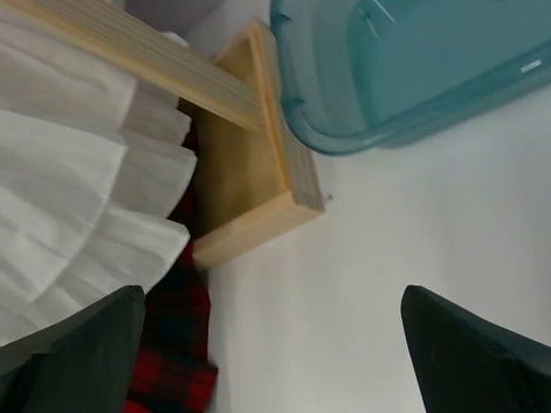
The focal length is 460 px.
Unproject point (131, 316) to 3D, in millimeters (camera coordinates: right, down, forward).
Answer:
(-43, 33, 134)

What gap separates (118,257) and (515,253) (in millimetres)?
320

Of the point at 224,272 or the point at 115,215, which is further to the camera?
the point at 224,272

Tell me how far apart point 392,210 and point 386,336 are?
0.374ft

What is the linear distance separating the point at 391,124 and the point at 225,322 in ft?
1.01

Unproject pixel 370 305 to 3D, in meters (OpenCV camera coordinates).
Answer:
(0.087, 0.091, 0.414)

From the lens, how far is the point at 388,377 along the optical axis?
1.268 feet

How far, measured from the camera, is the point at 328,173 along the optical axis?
1.579ft

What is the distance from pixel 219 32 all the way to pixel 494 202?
46.9cm

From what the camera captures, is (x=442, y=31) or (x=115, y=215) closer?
(x=115, y=215)

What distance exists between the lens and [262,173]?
0.54 m

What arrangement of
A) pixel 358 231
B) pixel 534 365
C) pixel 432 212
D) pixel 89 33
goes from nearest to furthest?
pixel 534 365
pixel 89 33
pixel 432 212
pixel 358 231

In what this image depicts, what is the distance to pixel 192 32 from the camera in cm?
71.9

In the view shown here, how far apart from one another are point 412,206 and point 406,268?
0.183 feet

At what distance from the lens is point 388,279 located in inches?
16.07

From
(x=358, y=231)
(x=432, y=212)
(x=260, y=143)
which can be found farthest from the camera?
(x=260, y=143)

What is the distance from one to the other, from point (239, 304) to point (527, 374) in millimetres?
465

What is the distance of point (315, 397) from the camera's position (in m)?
0.43

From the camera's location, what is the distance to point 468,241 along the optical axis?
0.37 metres

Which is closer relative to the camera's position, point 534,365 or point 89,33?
point 534,365

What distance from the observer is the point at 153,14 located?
696 millimetres

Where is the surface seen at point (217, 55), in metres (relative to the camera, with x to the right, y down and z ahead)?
(-0.072, -0.185, 0.574)

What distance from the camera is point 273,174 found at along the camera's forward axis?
52.3 cm
